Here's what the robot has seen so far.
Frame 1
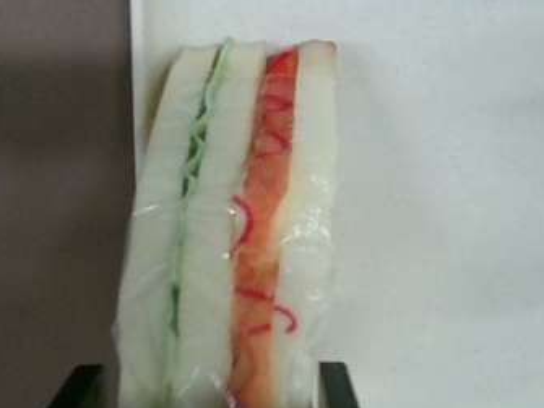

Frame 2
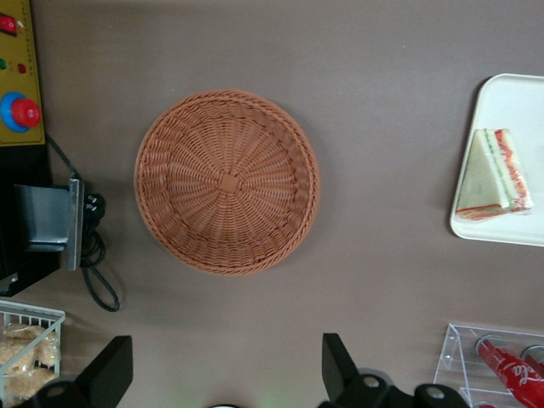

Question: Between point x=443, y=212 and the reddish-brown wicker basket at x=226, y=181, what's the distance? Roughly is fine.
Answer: approximately 37 cm

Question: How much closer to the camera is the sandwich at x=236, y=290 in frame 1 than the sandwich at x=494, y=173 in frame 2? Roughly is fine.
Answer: 33 cm

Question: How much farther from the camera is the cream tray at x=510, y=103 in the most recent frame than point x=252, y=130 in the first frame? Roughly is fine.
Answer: 34 cm

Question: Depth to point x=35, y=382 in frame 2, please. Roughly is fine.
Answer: approximately 62 cm

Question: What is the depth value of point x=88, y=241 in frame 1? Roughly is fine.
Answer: approximately 21 cm

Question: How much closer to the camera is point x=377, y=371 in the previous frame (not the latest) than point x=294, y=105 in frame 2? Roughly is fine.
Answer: 30 cm

